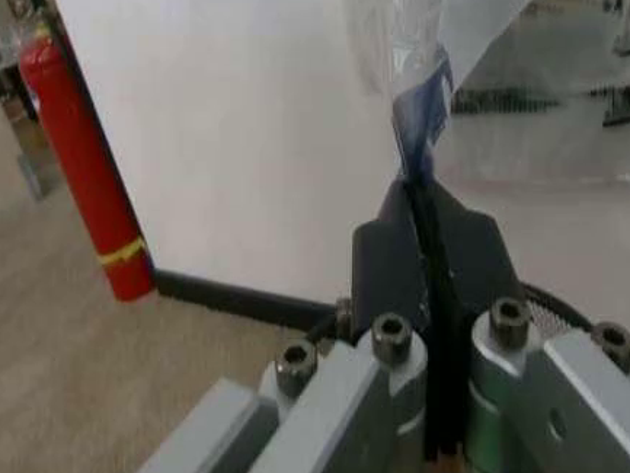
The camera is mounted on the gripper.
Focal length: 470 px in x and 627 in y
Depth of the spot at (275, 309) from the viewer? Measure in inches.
33.2 inches
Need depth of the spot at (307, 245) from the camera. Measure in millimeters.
732 millimeters
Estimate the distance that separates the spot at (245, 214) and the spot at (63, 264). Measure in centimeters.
77.4 centimeters
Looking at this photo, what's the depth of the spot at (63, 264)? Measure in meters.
1.328 meters
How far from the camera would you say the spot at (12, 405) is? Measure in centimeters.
92.9 centimeters
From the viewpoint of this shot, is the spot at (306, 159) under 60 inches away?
yes
